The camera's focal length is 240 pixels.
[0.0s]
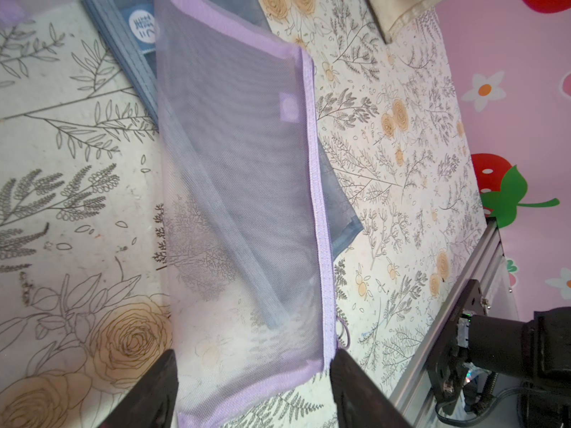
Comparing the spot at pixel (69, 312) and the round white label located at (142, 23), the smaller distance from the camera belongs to the spot at pixel (69, 312).
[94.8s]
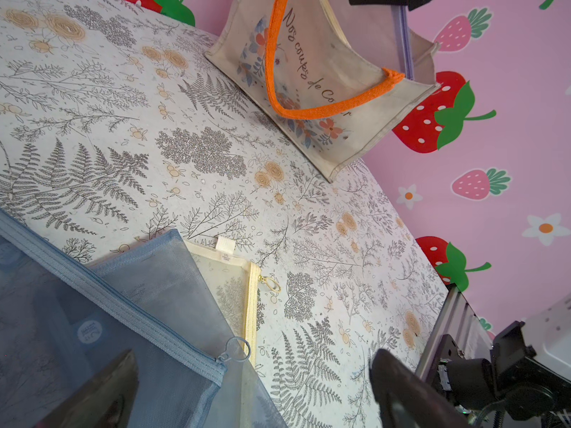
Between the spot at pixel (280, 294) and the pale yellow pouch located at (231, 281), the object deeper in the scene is the spot at pixel (280, 294).
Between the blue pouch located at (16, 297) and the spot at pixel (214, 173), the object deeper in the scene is the spot at pixel (214, 173).
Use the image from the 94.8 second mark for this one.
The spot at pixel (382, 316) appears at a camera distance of 15.6 in.
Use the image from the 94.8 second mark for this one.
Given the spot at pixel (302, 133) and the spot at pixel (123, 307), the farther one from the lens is the spot at pixel (302, 133).
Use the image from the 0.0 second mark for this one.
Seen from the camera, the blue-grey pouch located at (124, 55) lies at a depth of 4.7 in.
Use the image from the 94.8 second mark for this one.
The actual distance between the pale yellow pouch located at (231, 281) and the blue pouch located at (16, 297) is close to 6.7 in.
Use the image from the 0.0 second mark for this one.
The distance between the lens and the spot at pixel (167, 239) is 4.9 in.
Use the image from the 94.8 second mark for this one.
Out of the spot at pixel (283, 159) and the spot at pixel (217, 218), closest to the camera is the spot at pixel (217, 218).
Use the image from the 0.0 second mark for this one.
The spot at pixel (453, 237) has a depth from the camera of 15.1 in.
